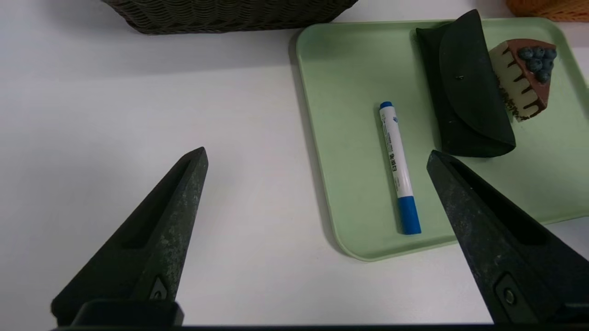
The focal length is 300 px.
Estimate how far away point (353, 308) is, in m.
0.28
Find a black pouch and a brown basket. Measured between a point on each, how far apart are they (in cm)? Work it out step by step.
Black pouch: pixel (477, 136), depth ≈ 31.7 cm
Brown basket: pixel (156, 16), depth ≈ 28.6 cm
Gap in the image plane ≈ 35.0 cm
Depth gap = 31.7 − 28.6 = 3.1 cm
Total distance = √(gap in the image plane² + depth gap²) = √(35.0² + 3.1²) = 35.1 cm
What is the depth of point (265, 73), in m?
0.33
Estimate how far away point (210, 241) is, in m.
0.27
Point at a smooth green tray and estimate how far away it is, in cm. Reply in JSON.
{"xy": [359, 56], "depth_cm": 35.5}
